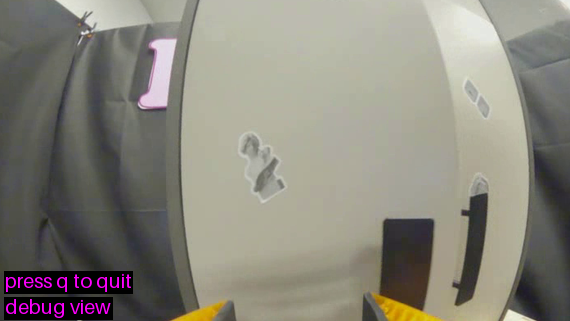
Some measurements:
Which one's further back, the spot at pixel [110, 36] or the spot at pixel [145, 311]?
spot at pixel [110, 36]
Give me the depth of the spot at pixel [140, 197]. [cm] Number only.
72.8
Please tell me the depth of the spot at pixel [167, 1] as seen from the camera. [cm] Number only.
176.0
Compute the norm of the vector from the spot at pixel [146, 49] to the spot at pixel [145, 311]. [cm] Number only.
106.9
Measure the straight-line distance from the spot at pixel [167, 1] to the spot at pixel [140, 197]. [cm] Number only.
213.3
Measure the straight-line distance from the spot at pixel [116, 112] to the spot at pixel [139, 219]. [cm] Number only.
41.2
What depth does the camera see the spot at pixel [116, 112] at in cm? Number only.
74.7
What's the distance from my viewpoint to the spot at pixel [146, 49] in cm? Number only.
81.2
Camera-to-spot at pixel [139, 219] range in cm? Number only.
71.2
